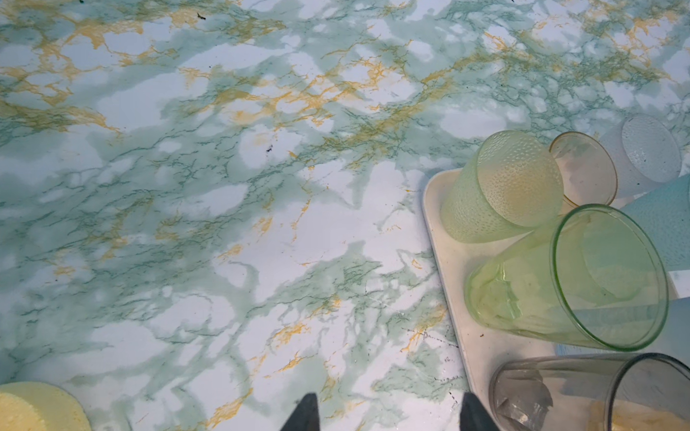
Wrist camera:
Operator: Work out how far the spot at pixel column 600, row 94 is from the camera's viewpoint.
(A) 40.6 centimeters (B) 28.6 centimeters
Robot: (A) 40.6 centimeters
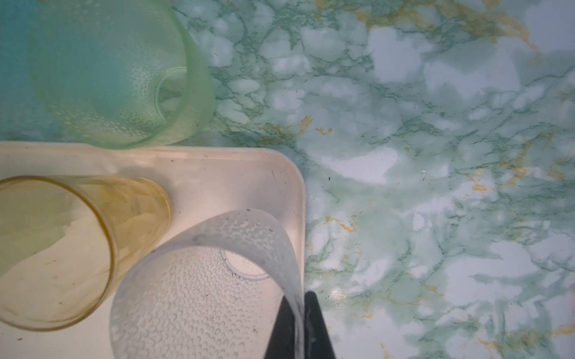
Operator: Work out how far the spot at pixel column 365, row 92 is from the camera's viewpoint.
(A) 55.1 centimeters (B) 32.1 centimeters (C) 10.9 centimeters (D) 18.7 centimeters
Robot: (D) 18.7 centimeters
